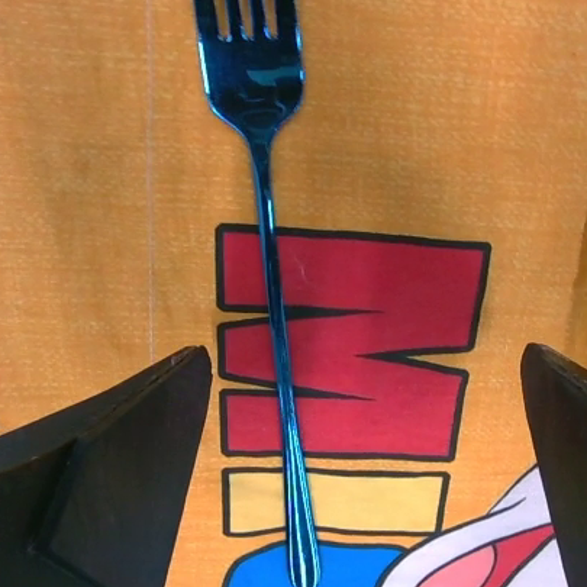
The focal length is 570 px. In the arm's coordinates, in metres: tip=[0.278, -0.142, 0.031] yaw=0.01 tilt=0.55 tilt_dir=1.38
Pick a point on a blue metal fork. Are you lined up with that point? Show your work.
Blue metal fork: at (268, 229)
Where the gripper would land: (357, 335)
Gap right in the picture ≈ -0.023 m
Gap up in the picture ≈ 0.032 m
Picture right, in the arm's axes = (cos(yaw), sin(yaw)) = (cos(0.01), sin(0.01)) = (1.000, 0.010)
Picture up, in the arm's axes = (-sin(yaw), cos(yaw)) = (-0.010, 1.000)
Move = gap right × picture right + gap up × picture up = -0.023 × (1.000, 0.010) + 0.032 × (-0.010, 1.000) = (-0.023, 0.032) m
New position = tip + move = (0.278, -0.142) + (-0.023, 0.032) = (0.255, -0.110) m
Distance to move = √((-0.023)² + 0.032²) = 0.039 m
Lined up (within 0.02 m)? 0.039 ≥ 0.02, so no
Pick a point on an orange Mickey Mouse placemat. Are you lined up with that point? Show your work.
Orange Mickey Mouse placemat: at (468, 113)
Where the gripper would land: (357, 335)
Gap right in the picture ≈ 0.030 m
Gap up in the picture ≈ 0.062 m
Picture right, in the arm's axes = (cos(yaw), sin(yaw)) = (cos(0.01), sin(0.01)) = (1.000, 0.010)
Picture up, in the arm's axes = (-sin(yaw), cos(yaw)) = (-0.010, 1.000)
Move = gap right × picture right + gap up × picture up = 0.030 × (1.000, 0.010) + 0.062 × (-0.010, 1.000) = (0.029, 0.062) m
New position = tip + move = (0.278, -0.142) + (0.029, 0.062) = (0.307, -0.080) m
Distance to move = √(0.029² + 0.062²) = 0.068 m
Lined up (within 0.02 m)? 0.068 ≥ 0.02, so no
